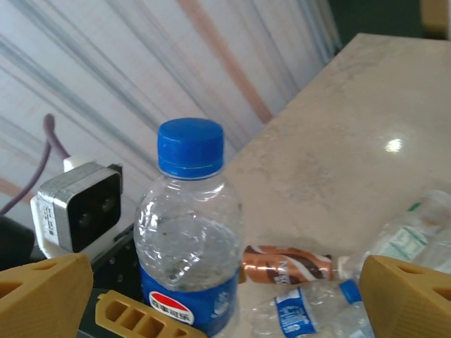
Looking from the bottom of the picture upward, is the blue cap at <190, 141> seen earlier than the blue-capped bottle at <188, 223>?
no
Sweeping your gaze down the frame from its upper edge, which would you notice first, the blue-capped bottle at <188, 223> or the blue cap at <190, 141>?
the blue cap
